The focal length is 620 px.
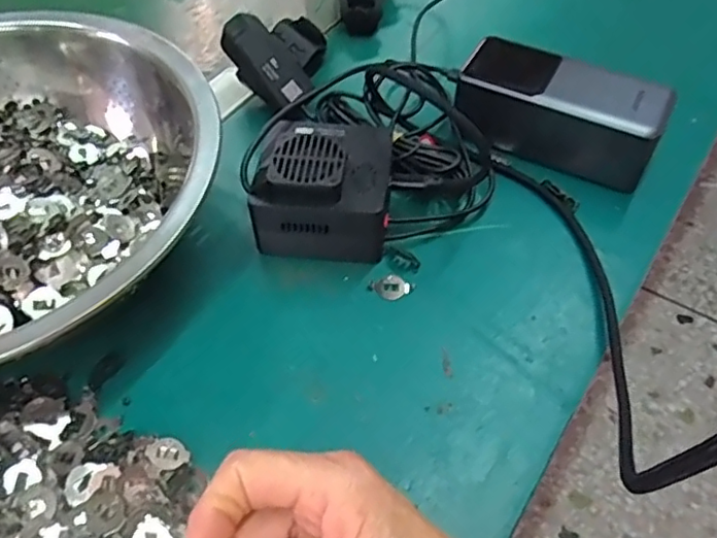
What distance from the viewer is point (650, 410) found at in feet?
3.663

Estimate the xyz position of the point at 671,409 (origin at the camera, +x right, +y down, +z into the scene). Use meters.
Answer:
(0.574, 0.258, 1.125)

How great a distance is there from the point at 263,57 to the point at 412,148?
0.402 ft

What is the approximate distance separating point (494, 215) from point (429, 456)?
0.534 ft

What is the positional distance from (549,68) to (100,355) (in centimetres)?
32.4

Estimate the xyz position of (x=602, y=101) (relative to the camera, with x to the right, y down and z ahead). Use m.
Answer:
(0.148, -0.102, 0.377)

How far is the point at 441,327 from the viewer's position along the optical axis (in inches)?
13.46

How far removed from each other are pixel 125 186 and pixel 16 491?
7.33 inches

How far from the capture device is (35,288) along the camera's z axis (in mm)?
307

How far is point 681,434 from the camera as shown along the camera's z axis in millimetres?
1100

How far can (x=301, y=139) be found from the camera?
1.150ft

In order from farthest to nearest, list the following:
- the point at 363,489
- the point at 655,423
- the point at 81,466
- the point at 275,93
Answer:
the point at 655,423
the point at 275,93
the point at 81,466
the point at 363,489

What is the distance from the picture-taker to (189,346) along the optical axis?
341mm

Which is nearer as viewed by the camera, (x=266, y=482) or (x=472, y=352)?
(x=266, y=482)

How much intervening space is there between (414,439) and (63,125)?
1.011ft

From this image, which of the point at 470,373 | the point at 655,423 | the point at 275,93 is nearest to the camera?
the point at 470,373

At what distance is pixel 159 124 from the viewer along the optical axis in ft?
1.308

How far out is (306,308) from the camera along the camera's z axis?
35.0cm

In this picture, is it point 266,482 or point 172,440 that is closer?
point 266,482

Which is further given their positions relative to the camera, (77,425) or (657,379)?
(657,379)

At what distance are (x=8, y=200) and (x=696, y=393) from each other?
1.200 metres

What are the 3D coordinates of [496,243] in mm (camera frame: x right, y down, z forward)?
(85, -15, 380)

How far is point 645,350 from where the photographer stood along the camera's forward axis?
1.185 meters
